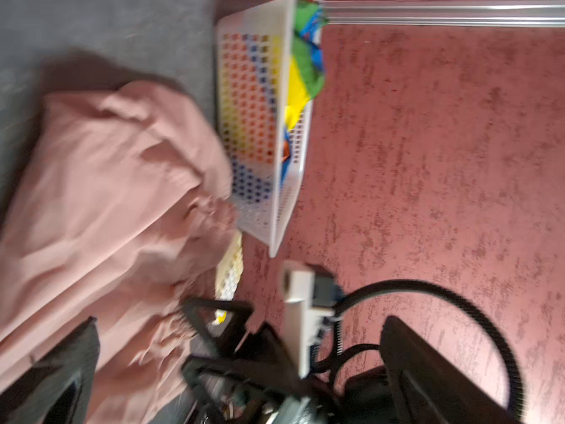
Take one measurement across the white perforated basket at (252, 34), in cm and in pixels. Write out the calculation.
Physical span ≈ 29.1 cm
Edge pixels: (246, 232), (270, 1)
Span in the image = √((270 - 246)² + (232 - 1)²) = 232 px
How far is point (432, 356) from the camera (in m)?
0.074
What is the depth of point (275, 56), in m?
0.316
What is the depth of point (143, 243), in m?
0.228
